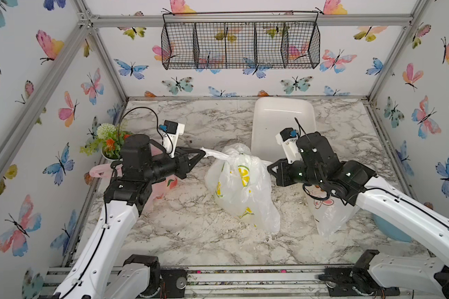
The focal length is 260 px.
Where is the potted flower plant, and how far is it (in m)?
(109, 142), 0.838 m
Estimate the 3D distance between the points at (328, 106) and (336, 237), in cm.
58.9
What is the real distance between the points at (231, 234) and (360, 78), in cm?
88.5
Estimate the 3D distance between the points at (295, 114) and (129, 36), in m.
0.763
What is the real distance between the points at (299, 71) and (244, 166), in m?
0.620
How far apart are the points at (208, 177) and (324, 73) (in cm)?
70.8
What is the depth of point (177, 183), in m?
0.952
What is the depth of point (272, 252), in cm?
81.4
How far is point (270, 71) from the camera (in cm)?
116.5
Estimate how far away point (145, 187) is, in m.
0.576
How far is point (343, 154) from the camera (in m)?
1.038
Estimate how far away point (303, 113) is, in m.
1.140
